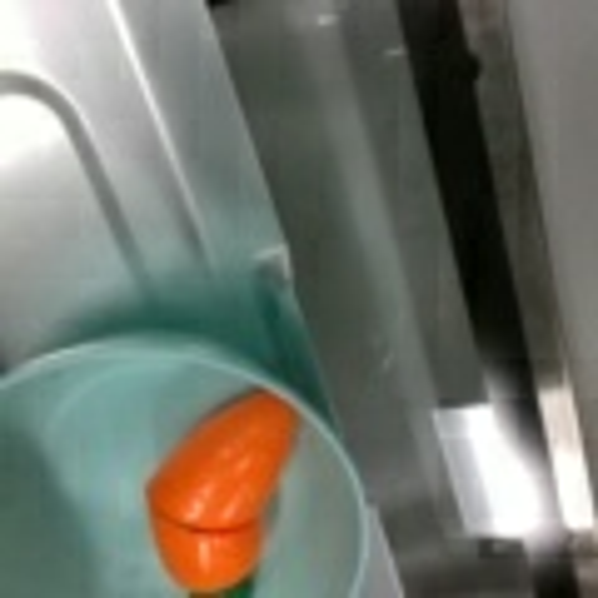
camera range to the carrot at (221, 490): 0.233 metres
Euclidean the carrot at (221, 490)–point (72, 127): 0.116 metres
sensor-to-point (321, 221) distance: 0.292 metres
